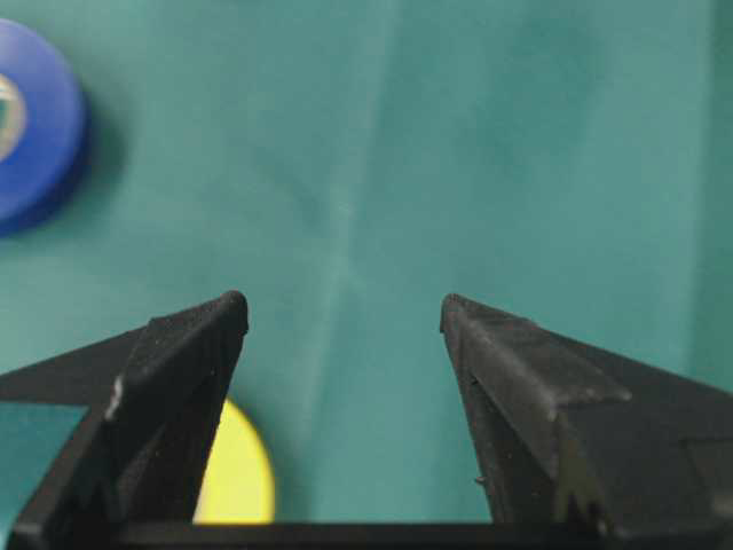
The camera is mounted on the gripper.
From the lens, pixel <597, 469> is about 8 centimetres away.
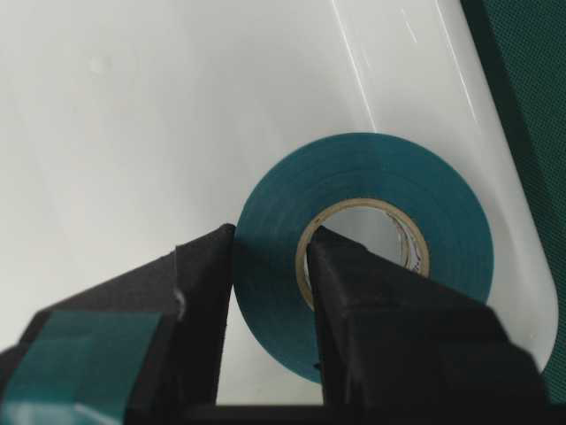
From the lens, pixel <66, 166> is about 20 centimetres away.
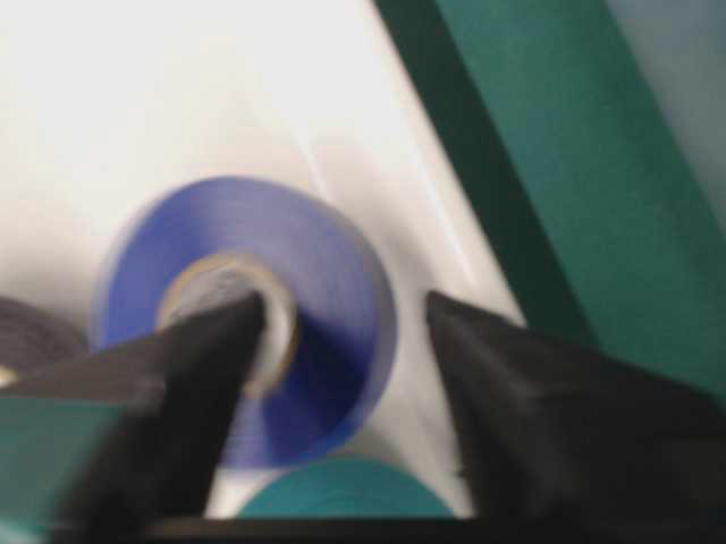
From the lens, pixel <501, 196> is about 23 centimetres away.
